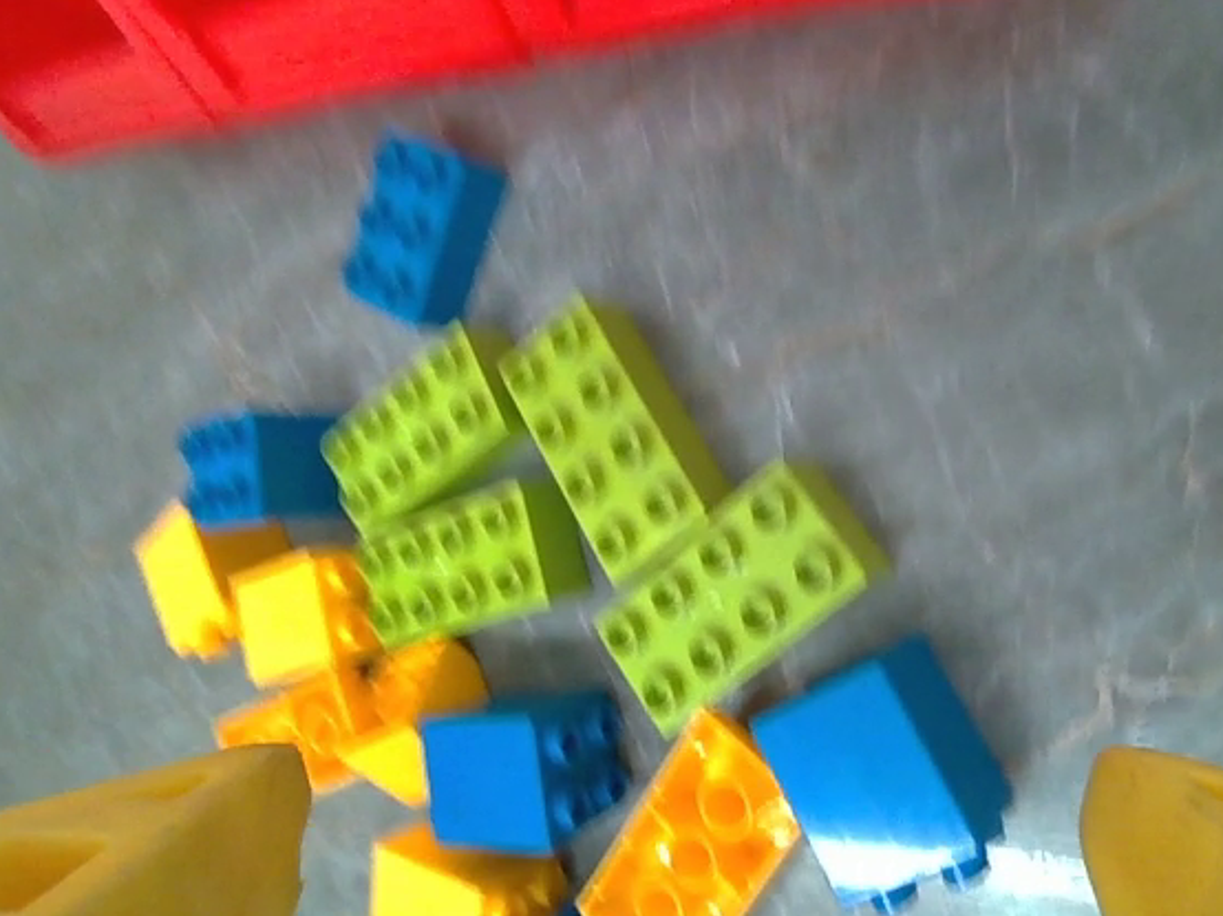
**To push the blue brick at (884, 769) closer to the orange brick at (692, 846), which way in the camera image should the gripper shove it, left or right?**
left

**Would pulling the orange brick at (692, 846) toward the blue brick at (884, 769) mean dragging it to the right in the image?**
yes

